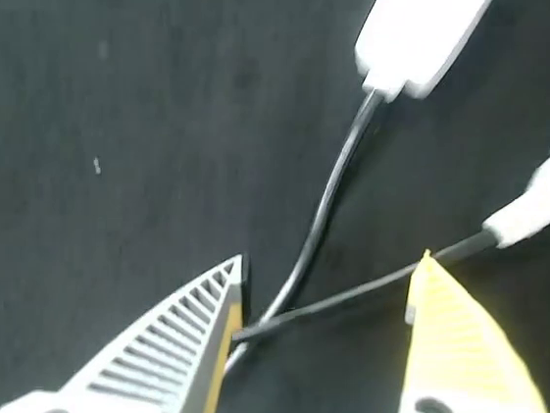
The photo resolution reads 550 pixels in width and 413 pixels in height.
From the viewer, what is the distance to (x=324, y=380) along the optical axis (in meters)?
0.14

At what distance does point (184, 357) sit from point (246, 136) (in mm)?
92

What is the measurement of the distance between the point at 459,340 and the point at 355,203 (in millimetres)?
68

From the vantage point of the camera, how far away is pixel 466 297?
0.327 ft

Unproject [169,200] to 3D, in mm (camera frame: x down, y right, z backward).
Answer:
(-2, -40, -166)

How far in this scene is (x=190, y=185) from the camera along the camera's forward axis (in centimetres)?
16.5

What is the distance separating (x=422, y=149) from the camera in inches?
5.79

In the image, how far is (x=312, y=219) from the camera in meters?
0.15

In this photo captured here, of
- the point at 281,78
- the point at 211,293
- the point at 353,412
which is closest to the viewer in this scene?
the point at 211,293

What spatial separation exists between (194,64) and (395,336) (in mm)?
121

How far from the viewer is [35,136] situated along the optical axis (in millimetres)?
183

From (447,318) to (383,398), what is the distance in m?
0.06

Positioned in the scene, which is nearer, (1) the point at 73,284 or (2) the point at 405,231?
(2) the point at 405,231

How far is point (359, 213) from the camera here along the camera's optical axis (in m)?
0.15

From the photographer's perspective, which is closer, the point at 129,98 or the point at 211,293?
the point at 211,293

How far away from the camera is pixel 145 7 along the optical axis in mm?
180

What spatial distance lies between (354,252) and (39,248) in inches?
4.81

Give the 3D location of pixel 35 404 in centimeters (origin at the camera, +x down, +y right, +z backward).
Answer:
(3.2, -3.9, -7.3)

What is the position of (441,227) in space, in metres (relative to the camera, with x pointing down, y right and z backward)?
(0.006, 0.053, -0.143)

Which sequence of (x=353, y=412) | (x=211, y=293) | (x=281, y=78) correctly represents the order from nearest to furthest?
(x=211, y=293)
(x=353, y=412)
(x=281, y=78)

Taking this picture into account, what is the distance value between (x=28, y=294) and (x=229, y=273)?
0.10 m

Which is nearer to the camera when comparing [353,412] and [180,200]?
[353,412]

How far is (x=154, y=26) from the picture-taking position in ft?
0.58
